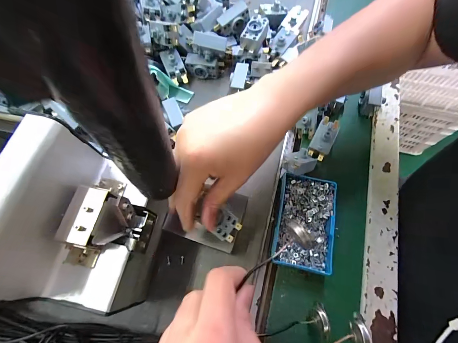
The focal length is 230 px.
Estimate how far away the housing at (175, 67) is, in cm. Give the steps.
Edges: (167, 49), (182, 83)
Physical size ≈ 5.6 cm
Size in the image = √((182 − 167)² + (83 − 49)²) = 37 px
Depth = focal length × physical size ÷ size in the image = 230 × 5.6 ÷ 37 = 34.8 cm
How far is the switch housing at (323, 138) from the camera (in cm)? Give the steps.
Edges: (338, 120), (317, 160)
Physical size ≈ 6.4 cm
Size in the image = √((338 − 317)² + (160 − 120)²) = 45 px
Depth = focal length × physical size ÷ size in the image = 230 × 6.4 ÷ 45 = 32.7 cm
